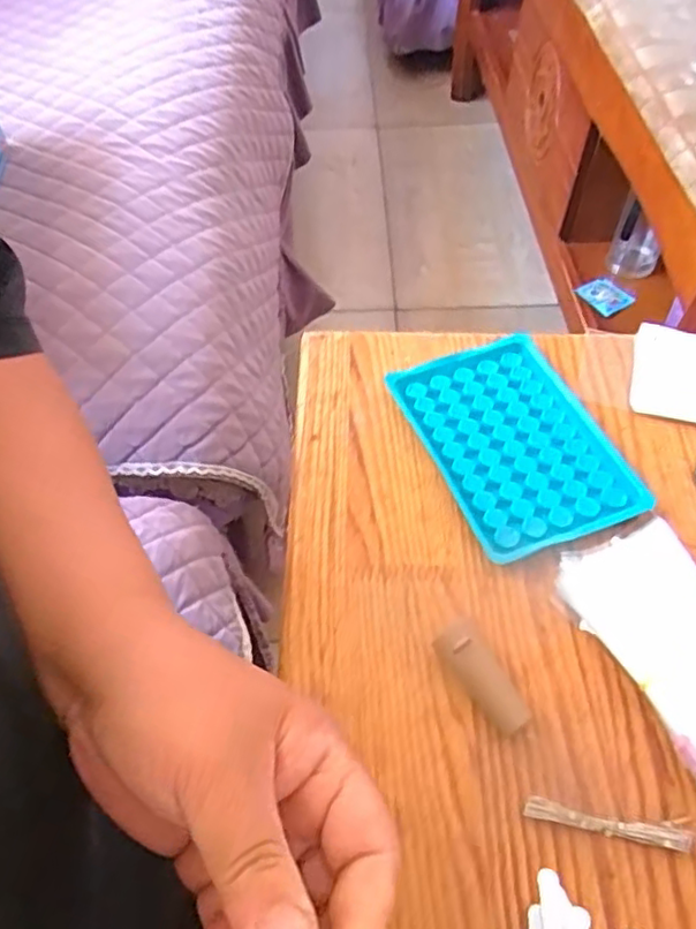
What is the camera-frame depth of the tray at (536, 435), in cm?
38.4
